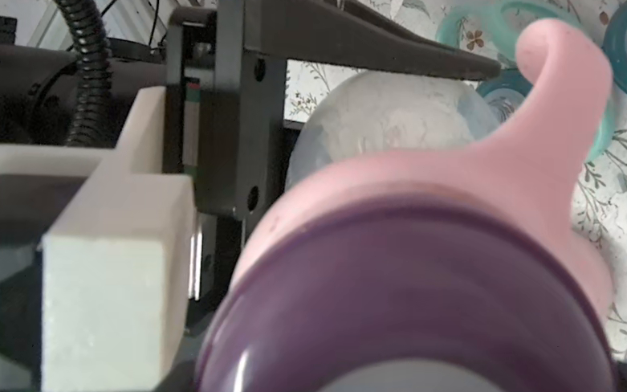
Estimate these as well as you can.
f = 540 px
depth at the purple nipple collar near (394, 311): 3 inches
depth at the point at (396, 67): 7 inches
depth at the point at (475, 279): 3 inches
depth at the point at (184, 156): 7 inches
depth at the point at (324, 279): 3 inches
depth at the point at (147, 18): 24 inches
